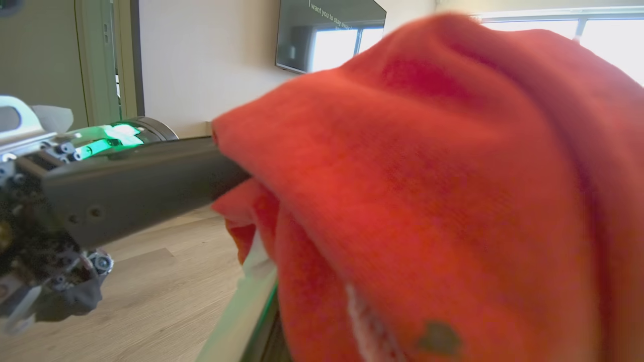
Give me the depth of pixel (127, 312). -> 736 mm.
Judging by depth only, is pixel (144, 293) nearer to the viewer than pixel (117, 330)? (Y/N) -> N.
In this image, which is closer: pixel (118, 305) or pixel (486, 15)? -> Pixel (118, 305).
